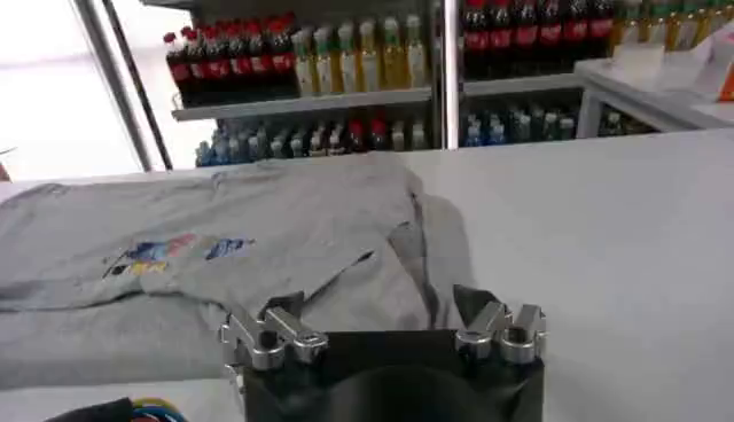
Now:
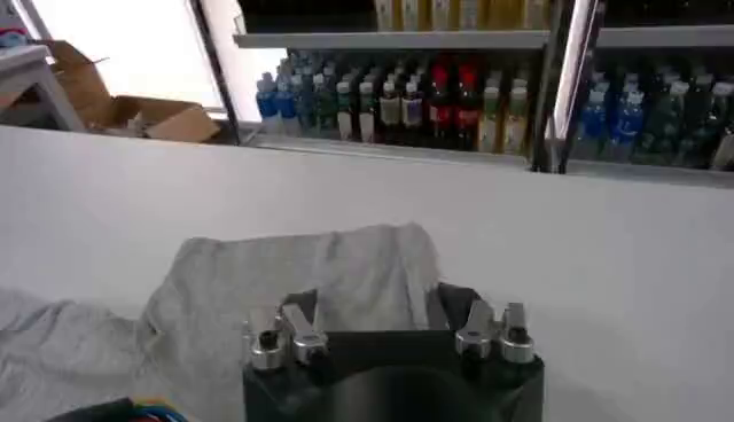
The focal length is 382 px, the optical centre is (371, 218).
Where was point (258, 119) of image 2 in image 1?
hidden
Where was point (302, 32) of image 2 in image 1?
[235, 103]
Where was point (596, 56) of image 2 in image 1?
[466, 100]
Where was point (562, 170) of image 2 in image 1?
hidden
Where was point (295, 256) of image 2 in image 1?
[304, 202]
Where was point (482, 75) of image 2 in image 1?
[389, 124]
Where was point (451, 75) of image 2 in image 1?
[364, 126]
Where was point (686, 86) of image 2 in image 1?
[529, 117]
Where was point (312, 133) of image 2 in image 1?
hidden
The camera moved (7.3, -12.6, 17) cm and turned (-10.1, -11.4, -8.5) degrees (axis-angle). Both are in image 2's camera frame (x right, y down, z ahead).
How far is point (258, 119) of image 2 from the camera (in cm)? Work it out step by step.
In image 1: hidden, so can't triangulate
Depth ≈ 209.9 cm
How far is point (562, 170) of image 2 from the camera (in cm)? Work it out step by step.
In image 1: hidden, so can't triangulate
Depth ≈ 95.9 cm
